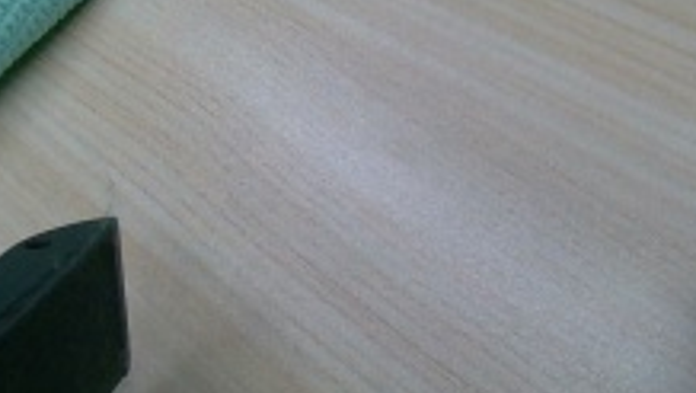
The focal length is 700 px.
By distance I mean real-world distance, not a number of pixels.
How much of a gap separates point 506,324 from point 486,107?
0.040 metres

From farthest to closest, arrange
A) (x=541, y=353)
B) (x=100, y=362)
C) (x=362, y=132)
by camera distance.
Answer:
1. (x=362, y=132)
2. (x=541, y=353)
3. (x=100, y=362)

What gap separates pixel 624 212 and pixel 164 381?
0.076m

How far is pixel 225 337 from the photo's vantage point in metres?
0.107

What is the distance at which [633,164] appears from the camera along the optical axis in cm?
11.4

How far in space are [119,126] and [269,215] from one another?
0.035 meters

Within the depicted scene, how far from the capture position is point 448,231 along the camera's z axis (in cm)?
11.2

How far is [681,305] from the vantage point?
10.2cm

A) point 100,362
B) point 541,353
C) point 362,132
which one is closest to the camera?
point 100,362

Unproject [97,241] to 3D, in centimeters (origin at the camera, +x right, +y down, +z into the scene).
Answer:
(-2.8, 0.5, 7.8)

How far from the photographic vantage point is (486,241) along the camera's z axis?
110mm

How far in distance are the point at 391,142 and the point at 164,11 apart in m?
0.056

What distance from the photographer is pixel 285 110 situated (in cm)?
12.6

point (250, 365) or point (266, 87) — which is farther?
point (266, 87)

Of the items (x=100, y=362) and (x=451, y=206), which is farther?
(x=451, y=206)

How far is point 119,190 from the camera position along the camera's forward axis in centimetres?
12.1

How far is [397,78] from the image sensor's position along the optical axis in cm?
12.7

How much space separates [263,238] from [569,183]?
51mm

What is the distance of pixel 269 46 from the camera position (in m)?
0.133

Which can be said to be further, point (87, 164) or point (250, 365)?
point (87, 164)

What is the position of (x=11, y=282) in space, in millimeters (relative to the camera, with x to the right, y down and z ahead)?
(-33, 8, 69)

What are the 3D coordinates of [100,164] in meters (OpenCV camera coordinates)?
(-0.044, -0.006, 0.125)

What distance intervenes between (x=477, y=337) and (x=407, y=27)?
0.201ft
